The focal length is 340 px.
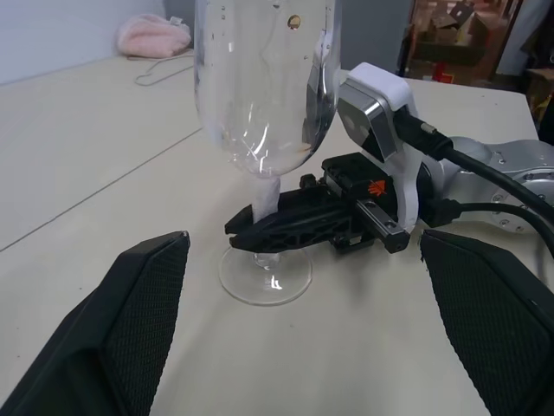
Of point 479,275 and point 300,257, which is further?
point 300,257

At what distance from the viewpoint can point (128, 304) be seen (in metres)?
0.06

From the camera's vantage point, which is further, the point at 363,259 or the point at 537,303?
the point at 363,259

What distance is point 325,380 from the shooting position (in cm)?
17.7

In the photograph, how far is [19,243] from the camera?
259mm

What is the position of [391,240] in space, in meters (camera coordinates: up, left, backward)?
(-0.015, -0.066, -0.193)

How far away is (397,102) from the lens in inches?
6.82

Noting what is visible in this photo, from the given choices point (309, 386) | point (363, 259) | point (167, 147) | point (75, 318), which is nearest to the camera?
point (75, 318)

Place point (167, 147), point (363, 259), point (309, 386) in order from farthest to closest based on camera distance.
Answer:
point (167, 147) > point (363, 259) > point (309, 386)

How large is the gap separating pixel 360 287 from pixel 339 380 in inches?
2.60

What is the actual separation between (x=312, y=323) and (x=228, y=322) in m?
0.05

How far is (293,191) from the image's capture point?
9.07 inches

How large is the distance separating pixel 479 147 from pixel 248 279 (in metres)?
0.19

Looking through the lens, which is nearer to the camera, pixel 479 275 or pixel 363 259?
pixel 479 275

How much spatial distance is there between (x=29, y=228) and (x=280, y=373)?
235 millimetres

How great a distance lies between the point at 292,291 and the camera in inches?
8.73

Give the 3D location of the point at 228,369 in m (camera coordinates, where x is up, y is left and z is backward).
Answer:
(-0.083, 0.025, -0.180)

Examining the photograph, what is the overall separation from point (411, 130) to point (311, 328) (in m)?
0.12

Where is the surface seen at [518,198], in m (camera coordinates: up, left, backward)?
(0.008, -0.129, -0.176)

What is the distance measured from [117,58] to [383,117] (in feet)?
2.51

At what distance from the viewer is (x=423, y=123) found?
167mm

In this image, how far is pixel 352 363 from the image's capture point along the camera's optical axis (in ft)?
0.61

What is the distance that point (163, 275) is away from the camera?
8.0cm
